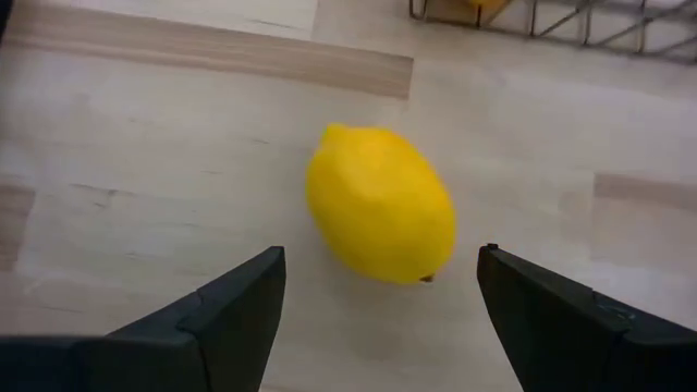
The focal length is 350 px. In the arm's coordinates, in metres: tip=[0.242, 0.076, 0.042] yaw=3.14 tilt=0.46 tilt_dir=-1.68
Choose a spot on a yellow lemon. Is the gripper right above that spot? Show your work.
Yellow lemon: at (379, 205)
Where the gripper would land: (377, 258)
Gap right in the picture: about 0.000 m
Gap up in the picture: about 0.018 m
Picture right, in the arm's axes = (cos(yaw), sin(yaw)) = (cos(3.14), sin(3.14)) = (-1.000, 0.002)
Picture up, in the arm's axes = (-sin(yaw), cos(yaw)) = (-0.002, -1.000)
Move = gap right * picture right + gap up * picture up = 0.000 * (-1.000, 0.002) + 0.018 * (-0.002, -1.000) = (0.000, -0.018) m
New position = tip + move = (0.242, 0.076) + (0.000, -0.018) = (0.242, 0.058) m
Distance to move = sqrt(0.000^2 + (-0.018)^2) = 0.018 m
Lined up (within 0.02 m)? 0.018 < 0.02, so yes
